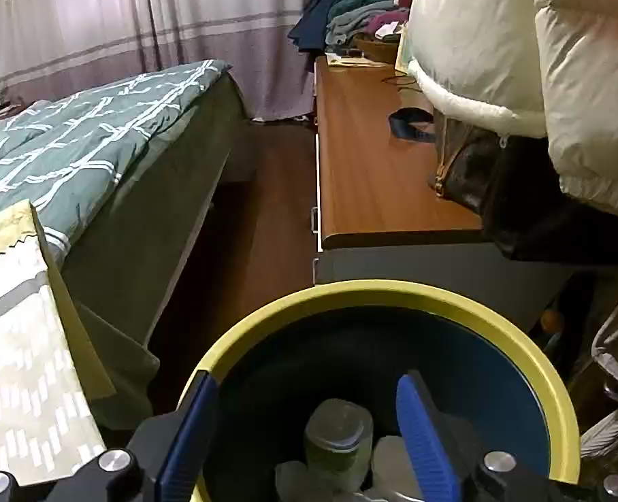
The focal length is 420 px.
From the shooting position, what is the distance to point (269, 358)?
0.948 ft

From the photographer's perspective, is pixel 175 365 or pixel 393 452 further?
pixel 175 365

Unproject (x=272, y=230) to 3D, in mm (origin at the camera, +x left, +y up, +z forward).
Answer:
(154, 89, 1777)

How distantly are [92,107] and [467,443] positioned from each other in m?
1.809

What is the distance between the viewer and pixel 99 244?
0.762m

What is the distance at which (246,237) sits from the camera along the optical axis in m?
1.744

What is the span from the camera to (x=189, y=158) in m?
1.310

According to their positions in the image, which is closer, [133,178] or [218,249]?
[133,178]

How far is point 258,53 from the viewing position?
256.3 centimetres

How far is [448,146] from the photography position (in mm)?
616

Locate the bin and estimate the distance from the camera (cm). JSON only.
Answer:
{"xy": [548, 371], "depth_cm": 22.2}

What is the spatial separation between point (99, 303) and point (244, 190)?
1.424 meters

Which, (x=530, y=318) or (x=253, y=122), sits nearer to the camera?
(x=530, y=318)

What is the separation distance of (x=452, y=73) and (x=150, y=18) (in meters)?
2.845

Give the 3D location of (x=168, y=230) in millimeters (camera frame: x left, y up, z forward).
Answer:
(378, 59, 1086)

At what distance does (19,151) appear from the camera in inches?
46.76

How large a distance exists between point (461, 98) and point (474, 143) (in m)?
0.280

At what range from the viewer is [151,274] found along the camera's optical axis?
96.2 cm
